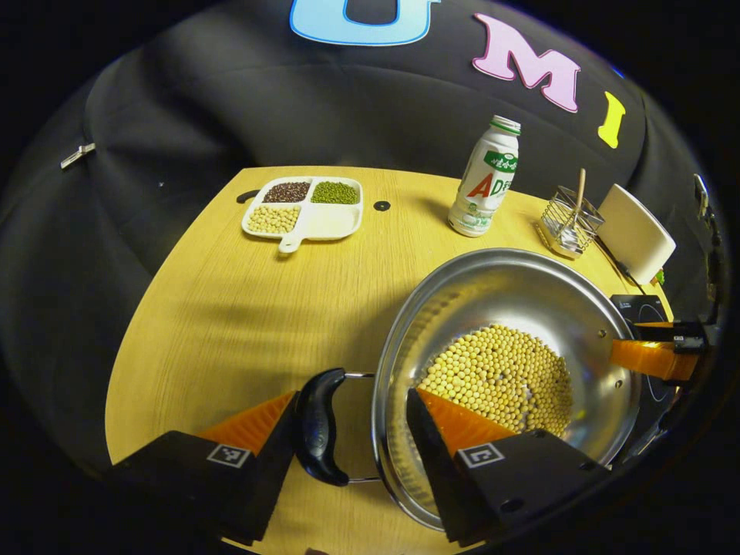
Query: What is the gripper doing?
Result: The gripper seems to be grasping or handling the black handle of a metal pan that holds yellow beans.
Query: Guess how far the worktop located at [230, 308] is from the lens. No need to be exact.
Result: 8 inches.
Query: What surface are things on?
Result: They are on a light wooden table in front of a dark fabric backdrop.
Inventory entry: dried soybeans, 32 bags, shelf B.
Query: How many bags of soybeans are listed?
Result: The entry lists 32 bags of dried soybeans.
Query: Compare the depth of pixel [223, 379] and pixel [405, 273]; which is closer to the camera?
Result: Pixel [223, 379] is nearer the lens.
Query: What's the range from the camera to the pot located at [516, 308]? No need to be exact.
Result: It's 9 inches away.
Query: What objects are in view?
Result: There is a metal pan of yellow beans, a divided white dish with beans, a white bottle, a small wire basket, a white board-like object, colorful letters and gripper jaws.
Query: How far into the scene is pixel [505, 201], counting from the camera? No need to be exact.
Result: Its depth is about 18 inches.
